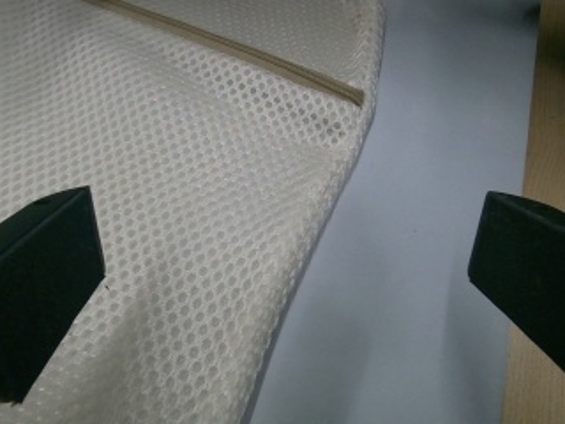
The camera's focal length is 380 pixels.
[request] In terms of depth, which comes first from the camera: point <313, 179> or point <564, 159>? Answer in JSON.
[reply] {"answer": "point <313, 179>"}
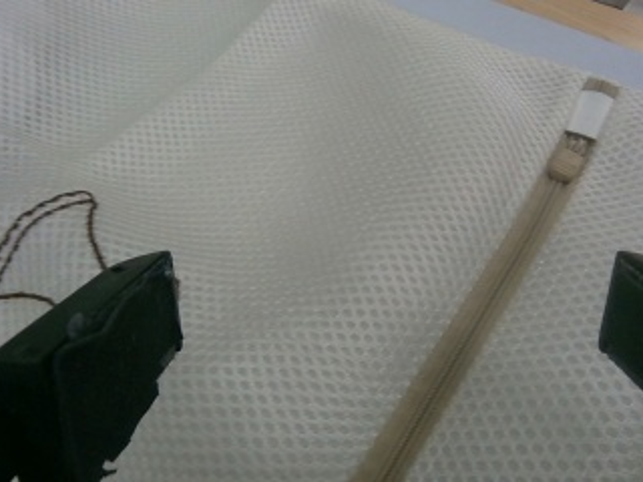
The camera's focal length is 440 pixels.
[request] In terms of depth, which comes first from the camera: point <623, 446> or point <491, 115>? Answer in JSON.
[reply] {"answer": "point <623, 446>"}
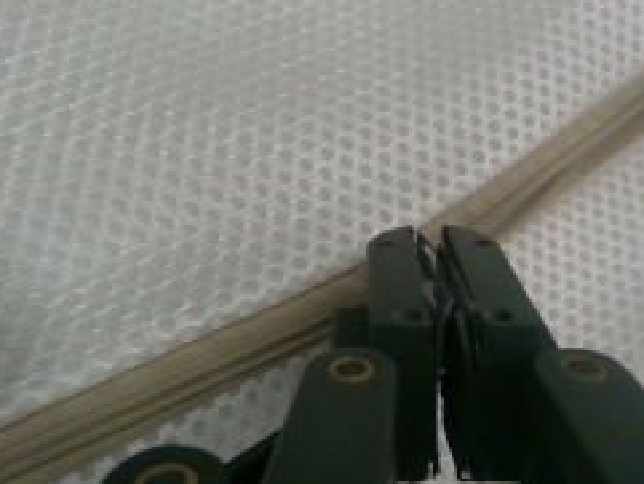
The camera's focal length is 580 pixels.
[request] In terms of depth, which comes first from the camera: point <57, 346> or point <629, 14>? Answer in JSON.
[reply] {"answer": "point <57, 346>"}
